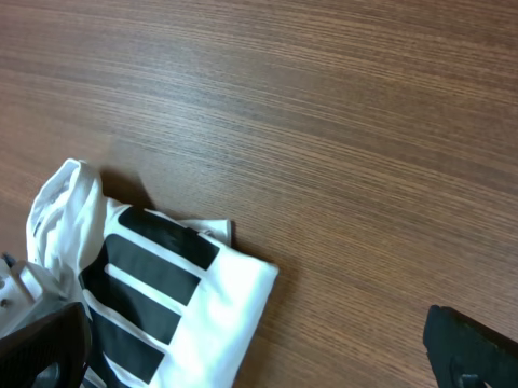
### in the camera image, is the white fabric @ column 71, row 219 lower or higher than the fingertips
Higher

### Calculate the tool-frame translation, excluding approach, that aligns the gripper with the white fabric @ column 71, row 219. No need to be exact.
Left: 16 centimeters, down: 7 centimeters

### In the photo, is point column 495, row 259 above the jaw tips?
Yes

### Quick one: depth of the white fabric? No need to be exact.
Approximately 29 centimeters

